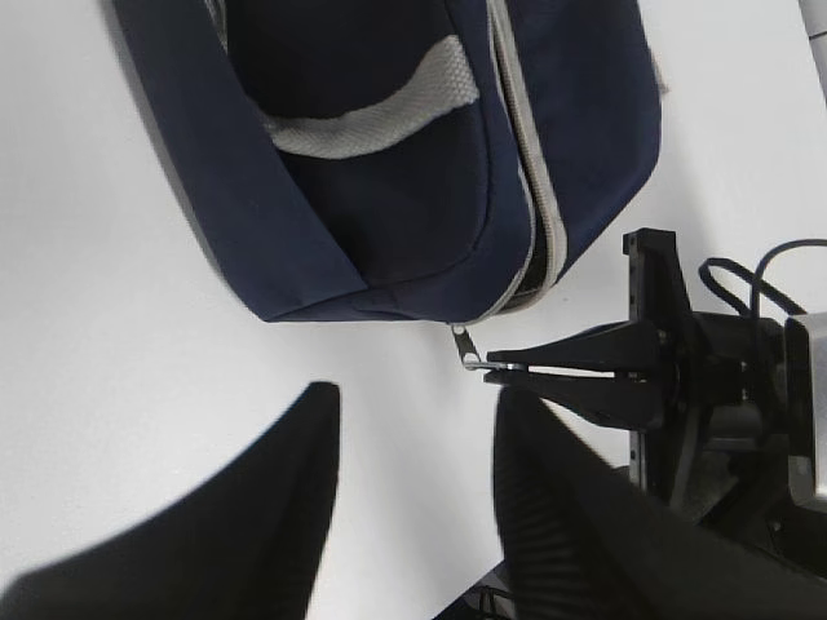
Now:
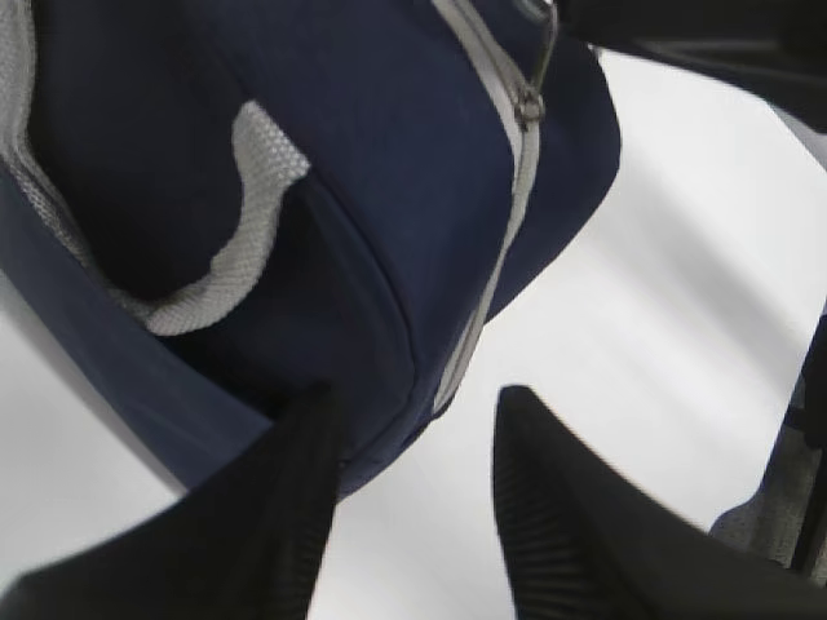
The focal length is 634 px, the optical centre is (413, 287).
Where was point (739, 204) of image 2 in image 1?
[767, 227]
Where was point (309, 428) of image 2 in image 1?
on the gripper
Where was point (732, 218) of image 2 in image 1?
[754, 236]
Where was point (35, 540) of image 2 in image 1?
[86, 253]
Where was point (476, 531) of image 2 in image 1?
[427, 396]
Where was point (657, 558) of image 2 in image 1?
on the gripper
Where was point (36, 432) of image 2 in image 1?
[112, 168]
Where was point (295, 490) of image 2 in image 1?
on the gripper
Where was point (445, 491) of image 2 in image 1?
[415, 355]
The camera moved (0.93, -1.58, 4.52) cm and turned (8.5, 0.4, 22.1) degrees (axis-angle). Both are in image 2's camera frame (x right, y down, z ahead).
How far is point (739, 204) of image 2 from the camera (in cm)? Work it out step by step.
In image 1: (767, 227)
Lens distortion: small
Without the rotation = (767, 227) rotated by (-8.5, -0.4, -22.1) degrees = (725, 194)
Disparity in x = 725 − 739 = -14 px
Pixels from centre = 725 − 413 = 312 px
Depth = (focal length × move right − pixels from centre × move ahead) / disparity = (634 × 0.93 − 312 × 4.52) / (-14) = (589.62 − 1410.24) / (-14) = -820.62 / (-14) = 58.6 cm
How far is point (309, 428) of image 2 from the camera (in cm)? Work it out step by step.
In image 1: it moves with the camera, so can't triangulate
Depth by eye ≈ 9.6 cm
